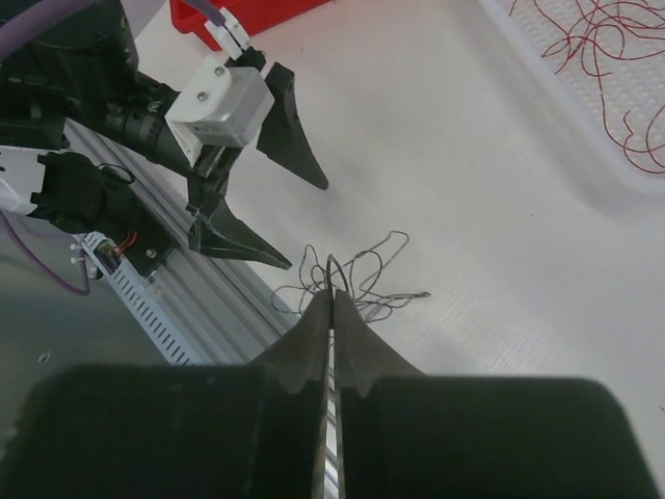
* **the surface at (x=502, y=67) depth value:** 0.480 m.
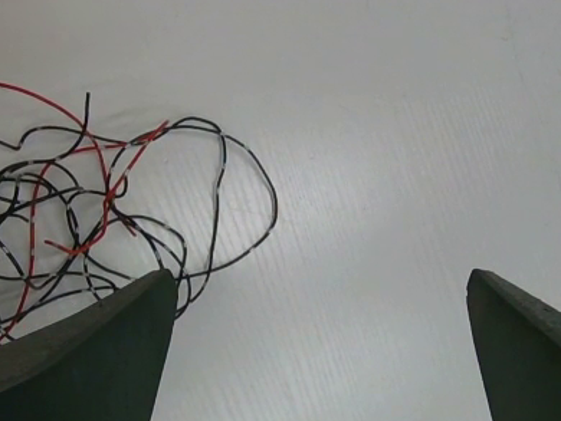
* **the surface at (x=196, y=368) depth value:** 0.276 m.
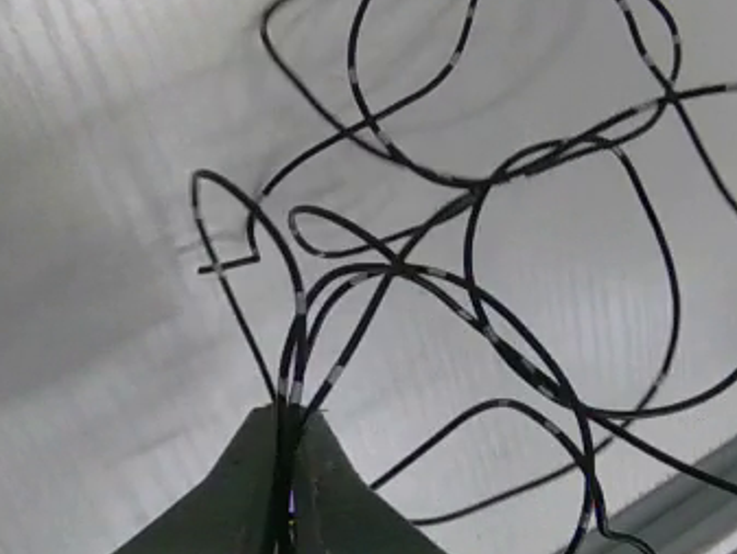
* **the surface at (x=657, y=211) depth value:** 0.236 m.
